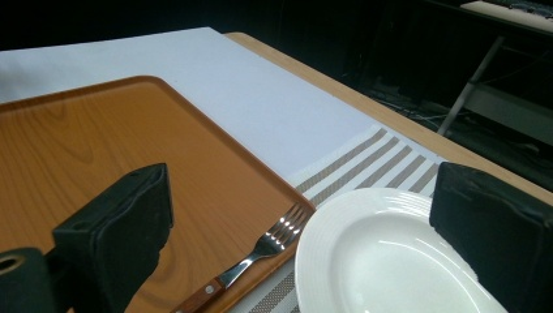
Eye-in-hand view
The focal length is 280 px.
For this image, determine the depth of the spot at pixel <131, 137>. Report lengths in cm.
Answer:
35.6
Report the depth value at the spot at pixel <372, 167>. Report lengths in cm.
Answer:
37.9
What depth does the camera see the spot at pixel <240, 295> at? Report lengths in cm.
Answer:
22.2
